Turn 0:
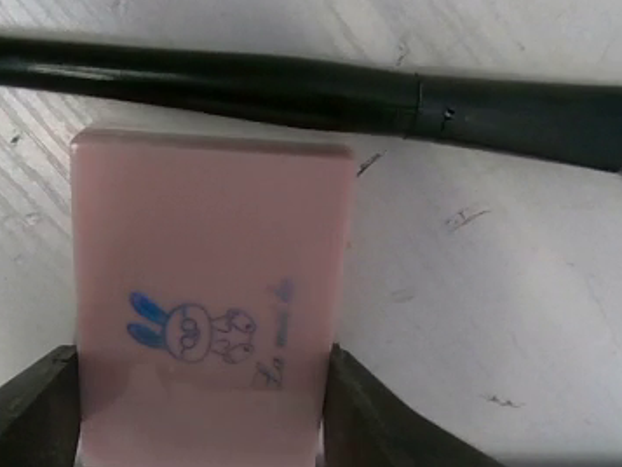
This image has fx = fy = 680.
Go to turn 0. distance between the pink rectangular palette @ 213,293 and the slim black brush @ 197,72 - 41 mm.
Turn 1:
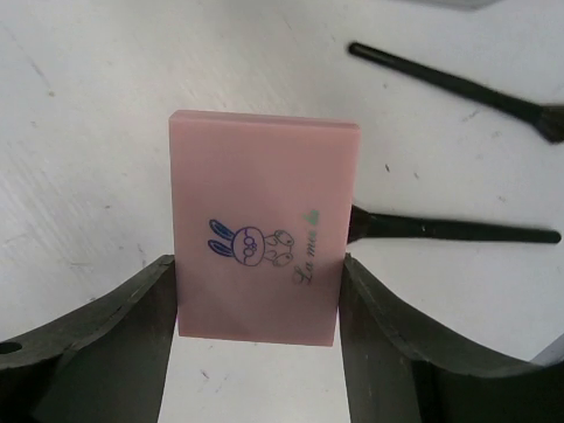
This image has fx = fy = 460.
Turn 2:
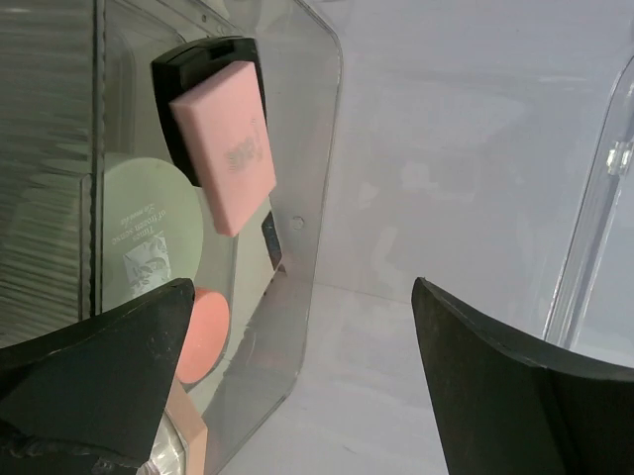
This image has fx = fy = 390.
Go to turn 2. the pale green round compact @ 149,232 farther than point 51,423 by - 81 mm.
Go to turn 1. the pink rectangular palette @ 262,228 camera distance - 135 mm.
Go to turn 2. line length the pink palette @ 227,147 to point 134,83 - 61 mm.
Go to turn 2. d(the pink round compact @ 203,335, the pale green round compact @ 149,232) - 95 mm.
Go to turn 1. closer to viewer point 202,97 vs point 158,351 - Point 158,351.
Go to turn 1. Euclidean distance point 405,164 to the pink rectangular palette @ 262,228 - 189 mm.
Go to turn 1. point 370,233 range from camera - 292 mm.
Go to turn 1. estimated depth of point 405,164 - 299 mm.
